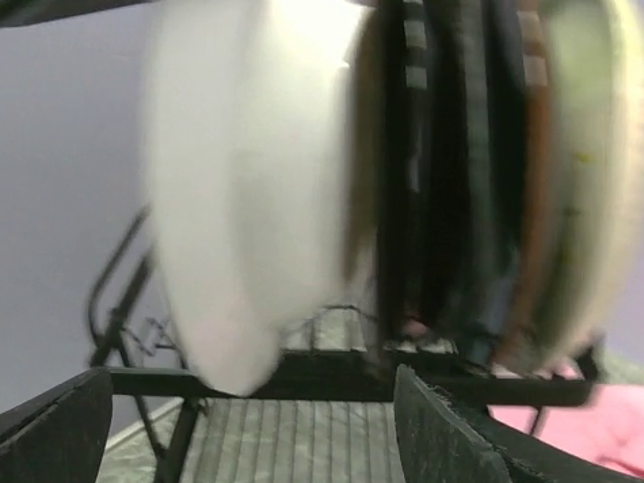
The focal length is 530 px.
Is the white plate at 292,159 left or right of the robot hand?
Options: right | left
right
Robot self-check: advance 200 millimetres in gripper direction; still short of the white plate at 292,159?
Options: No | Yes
No
